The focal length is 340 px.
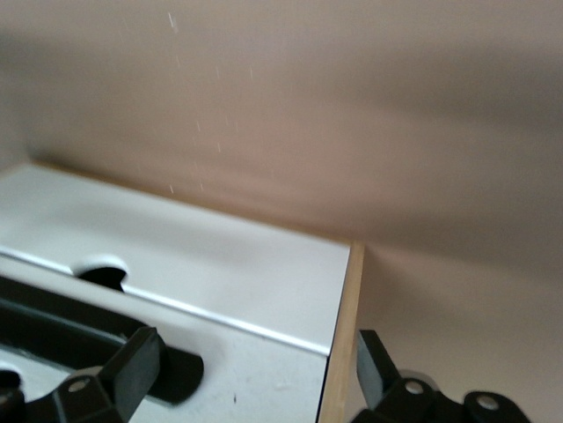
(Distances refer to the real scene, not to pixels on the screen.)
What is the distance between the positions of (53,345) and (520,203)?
0.992ft

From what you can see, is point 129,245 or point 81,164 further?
point 81,164

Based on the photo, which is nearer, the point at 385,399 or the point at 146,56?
the point at 385,399

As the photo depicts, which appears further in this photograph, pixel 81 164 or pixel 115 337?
pixel 81 164

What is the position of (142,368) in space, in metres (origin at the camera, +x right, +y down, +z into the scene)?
(-0.056, 0.061, 0.133)

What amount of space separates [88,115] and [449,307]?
35.4 cm

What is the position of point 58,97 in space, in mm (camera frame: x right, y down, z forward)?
(-191, -98, 286)

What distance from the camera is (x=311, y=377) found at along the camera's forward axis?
18.6cm

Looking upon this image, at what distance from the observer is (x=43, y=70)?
0.276 meters

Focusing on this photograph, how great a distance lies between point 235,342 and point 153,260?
3.44 inches

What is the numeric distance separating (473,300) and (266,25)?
267 millimetres

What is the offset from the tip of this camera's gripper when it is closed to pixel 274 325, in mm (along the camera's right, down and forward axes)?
(5, 9, 45)

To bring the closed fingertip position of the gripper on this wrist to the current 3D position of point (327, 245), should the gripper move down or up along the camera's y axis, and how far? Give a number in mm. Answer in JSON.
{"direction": "up", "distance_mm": 34}

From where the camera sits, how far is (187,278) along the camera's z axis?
232 millimetres

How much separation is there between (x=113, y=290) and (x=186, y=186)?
0.372ft

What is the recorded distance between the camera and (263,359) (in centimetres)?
19.3

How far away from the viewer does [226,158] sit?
0.274 metres

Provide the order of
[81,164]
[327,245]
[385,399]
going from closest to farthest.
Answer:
[385,399] < [327,245] < [81,164]

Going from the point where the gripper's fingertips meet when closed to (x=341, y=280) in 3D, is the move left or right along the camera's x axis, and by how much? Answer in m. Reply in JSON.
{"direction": "right", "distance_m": 0.052}

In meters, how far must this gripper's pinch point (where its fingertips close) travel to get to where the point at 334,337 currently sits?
0.063

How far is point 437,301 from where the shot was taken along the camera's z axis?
297 mm

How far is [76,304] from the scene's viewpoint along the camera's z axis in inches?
7.66

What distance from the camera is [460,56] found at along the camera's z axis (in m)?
0.196

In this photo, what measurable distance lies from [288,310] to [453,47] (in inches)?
7.31

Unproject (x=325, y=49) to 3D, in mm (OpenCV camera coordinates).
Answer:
(26, -102, 212)

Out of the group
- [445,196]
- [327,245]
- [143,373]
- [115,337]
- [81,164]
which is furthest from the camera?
[81,164]

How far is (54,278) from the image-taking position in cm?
21.8
